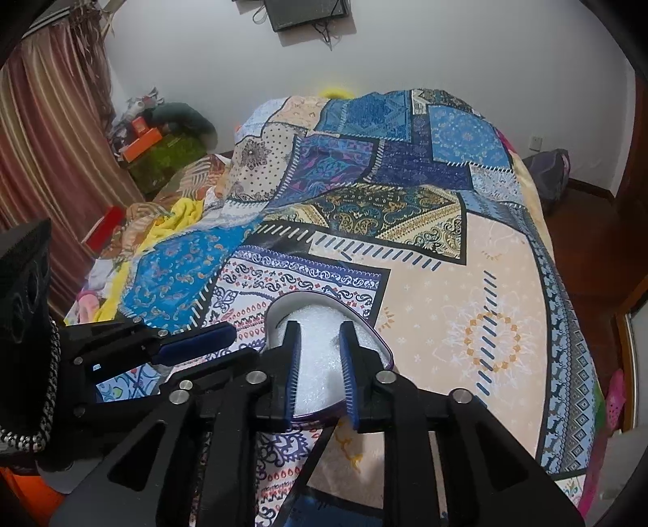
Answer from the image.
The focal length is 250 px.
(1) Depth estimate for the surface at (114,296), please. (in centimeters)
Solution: 44.4 centimetres
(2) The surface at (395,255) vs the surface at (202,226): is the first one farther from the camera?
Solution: no
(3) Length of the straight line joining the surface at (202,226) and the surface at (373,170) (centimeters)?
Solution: 38.9 centimetres
